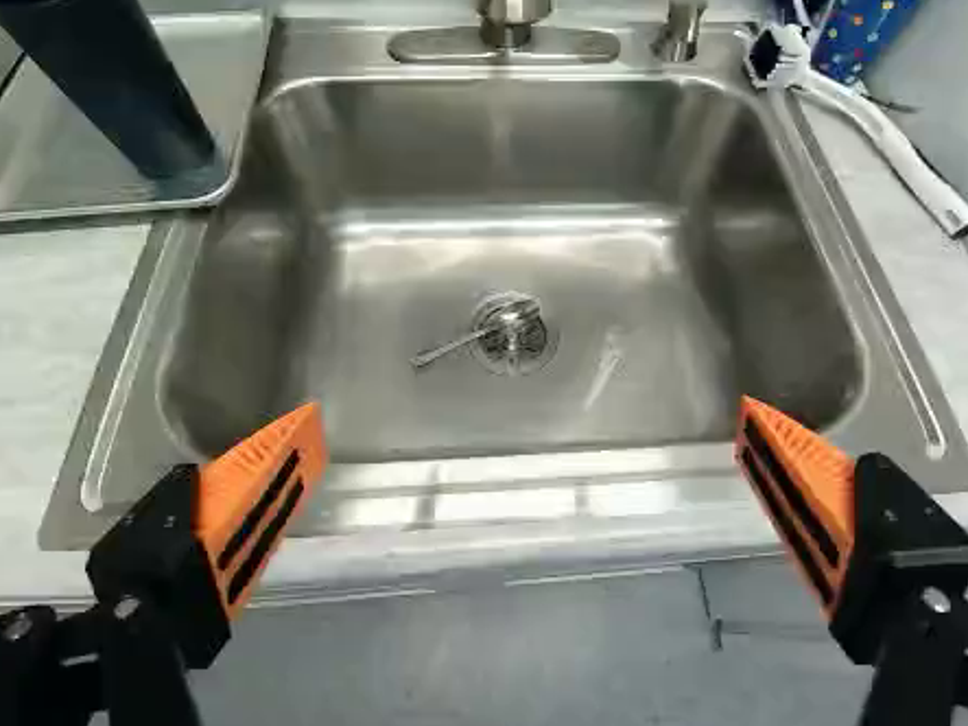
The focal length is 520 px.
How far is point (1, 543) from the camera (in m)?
0.321
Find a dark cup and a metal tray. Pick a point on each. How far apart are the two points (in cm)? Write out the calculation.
Dark cup: at (119, 90), depth ≈ 38.7 cm
Metal tray: at (40, 162), depth ≈ 47.3 cm
Gap across the image ≈ 14.4 cm
Depth gap = 47.3 − 38.7 = 8.6 cm
Straight-line distance = √(gap across the image² + depth gap²) = √(14.4² + 8.6²) = 16.8 cm
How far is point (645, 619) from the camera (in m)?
1.056
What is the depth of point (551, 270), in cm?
69.7
